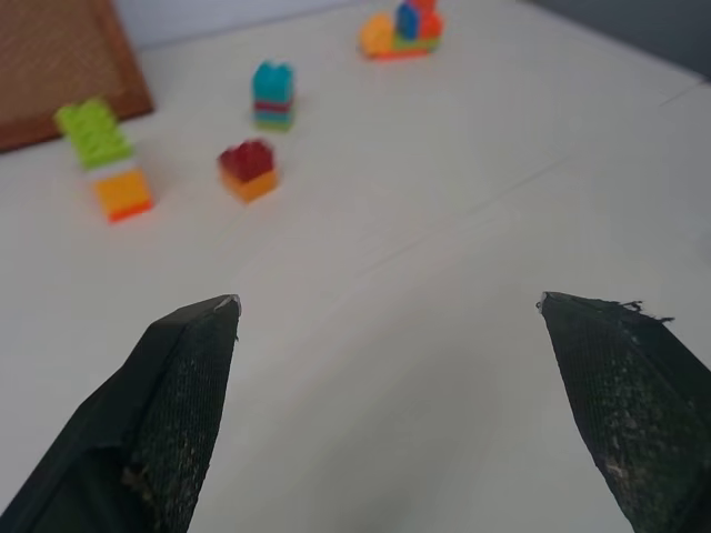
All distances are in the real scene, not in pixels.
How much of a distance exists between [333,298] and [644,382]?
225mm

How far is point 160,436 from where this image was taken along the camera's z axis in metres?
0.063

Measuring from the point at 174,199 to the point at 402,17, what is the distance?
34.5cm

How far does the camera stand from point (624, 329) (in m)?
0.074

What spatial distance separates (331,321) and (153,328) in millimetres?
199

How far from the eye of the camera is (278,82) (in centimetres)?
37.3

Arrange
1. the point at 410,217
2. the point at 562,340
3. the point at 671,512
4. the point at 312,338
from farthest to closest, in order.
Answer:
the point at 410,217 → the point at 312,338 → the point at 562,340 → the point at 671,512

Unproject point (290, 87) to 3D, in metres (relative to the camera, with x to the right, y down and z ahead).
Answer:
(-0.056, -0.163, 0.385)

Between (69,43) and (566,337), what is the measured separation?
438 mm

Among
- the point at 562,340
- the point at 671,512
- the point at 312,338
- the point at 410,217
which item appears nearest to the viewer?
the point at 671,512

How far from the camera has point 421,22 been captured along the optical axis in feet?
1.648

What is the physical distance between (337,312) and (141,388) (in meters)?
0.217

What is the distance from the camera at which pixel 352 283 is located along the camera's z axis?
0.966 feet

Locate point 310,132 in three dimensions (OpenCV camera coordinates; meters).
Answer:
(-0.041, -0.132, 0.414)

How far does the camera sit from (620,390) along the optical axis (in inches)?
2.89

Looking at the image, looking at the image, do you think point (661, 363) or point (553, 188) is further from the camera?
point (553, 188)

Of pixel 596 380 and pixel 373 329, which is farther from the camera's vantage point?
pixel 373 329

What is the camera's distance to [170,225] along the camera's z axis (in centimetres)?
32.0

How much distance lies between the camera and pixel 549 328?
100mm

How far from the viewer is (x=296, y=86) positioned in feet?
1.545

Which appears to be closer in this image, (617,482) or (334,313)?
(617,482)

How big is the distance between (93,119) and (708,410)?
363mm

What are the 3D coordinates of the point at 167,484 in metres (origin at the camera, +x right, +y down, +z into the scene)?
(-0.027, 0.031, 0.064)
